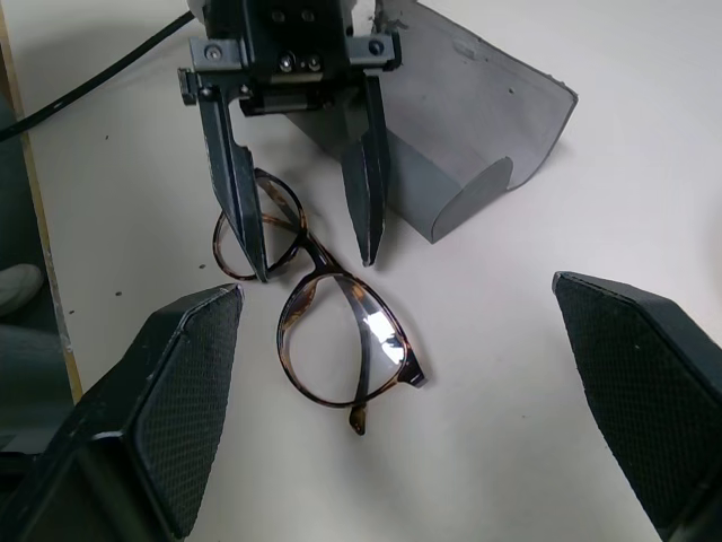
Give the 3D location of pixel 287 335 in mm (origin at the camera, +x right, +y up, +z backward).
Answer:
(-28, -27, -183)

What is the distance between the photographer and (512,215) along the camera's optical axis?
226mm

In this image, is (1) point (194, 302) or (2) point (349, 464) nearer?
(1) point (194, 302)

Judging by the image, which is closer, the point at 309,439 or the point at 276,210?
the point at 309,439

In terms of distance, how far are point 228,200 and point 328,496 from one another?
0.111 metres

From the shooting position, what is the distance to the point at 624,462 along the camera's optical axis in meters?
0.077

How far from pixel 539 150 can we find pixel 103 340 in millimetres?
226

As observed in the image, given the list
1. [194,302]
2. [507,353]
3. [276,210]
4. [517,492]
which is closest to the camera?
[194,302]

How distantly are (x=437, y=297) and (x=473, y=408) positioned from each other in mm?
50

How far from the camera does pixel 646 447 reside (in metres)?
0.071

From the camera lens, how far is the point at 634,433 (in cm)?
7.4

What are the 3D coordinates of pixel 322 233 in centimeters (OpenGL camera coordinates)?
(-1.6, 1.7, -21.3)

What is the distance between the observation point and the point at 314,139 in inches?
9.61

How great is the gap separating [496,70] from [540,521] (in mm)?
205

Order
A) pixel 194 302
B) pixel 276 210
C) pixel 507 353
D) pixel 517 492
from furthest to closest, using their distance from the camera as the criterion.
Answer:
pixel 276 210 > pixel 507 353 > pixel 517 492 > pixel 194 302

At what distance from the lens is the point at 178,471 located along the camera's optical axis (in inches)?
2.57

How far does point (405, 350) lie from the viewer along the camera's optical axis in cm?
17.8

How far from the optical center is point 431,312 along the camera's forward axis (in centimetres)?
19.1

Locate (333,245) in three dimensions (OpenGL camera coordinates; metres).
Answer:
(-0.011, 0.011, -0.209)

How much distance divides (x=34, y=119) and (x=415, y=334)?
249mm

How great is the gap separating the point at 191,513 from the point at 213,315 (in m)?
0.033

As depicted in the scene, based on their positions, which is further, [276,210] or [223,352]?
[276,210]

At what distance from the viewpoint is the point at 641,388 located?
0.234ft
